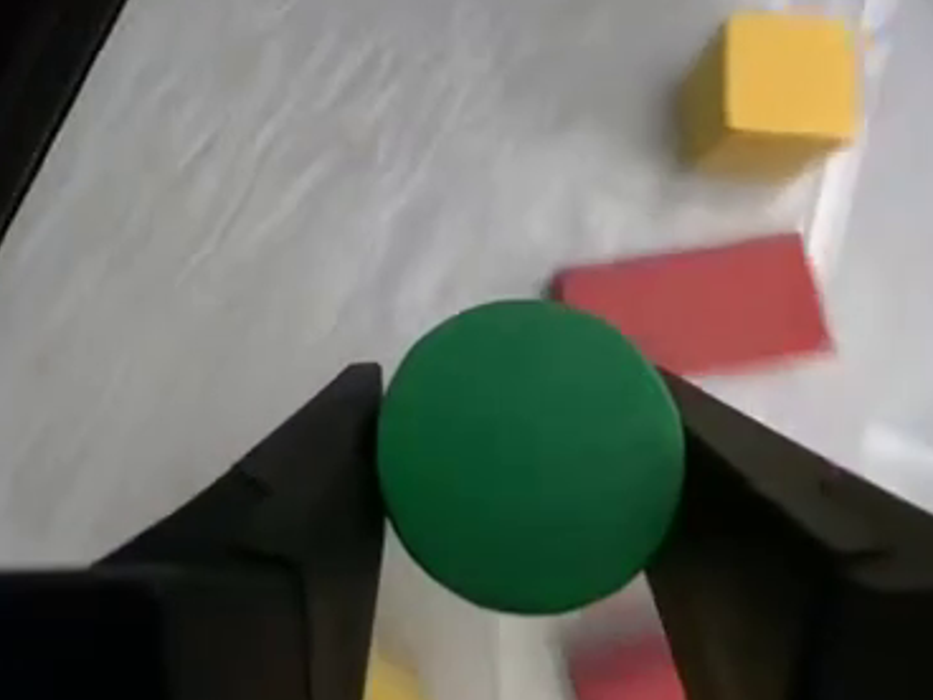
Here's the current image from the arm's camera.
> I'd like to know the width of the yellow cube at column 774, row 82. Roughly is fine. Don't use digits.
four centimetres
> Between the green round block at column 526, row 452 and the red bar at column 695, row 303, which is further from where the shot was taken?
the red bar
